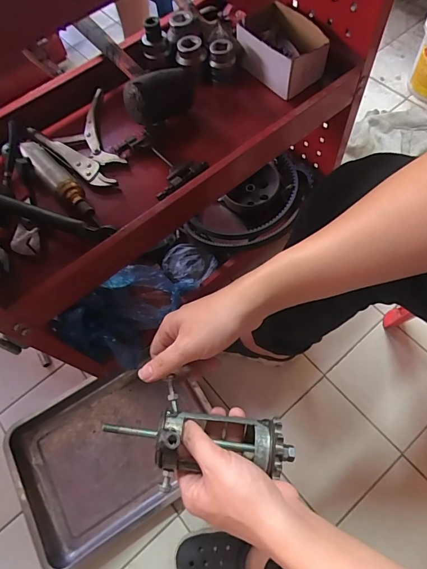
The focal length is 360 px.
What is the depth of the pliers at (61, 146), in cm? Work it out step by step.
Edges: (27, 128), (117, 185)
True size across the view ≈ 17.5 cm
Size in the image = √((117 - 27)² + (185 - 128)²) = 107 px
Depth = focal length · true size / size in the image = 360 · 17.5 / 107 = 58.9 cm
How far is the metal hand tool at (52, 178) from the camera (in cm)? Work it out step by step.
Edges: (21, 143), (93, 214)
True size across the view ≈ 15.2 cm
Size in the image = √((93 - 21)² + (214 - 143)²) = 101 px
Depth = focal length · true size / size in the image = 360 · 15.2 / 101 = 54.2 cm
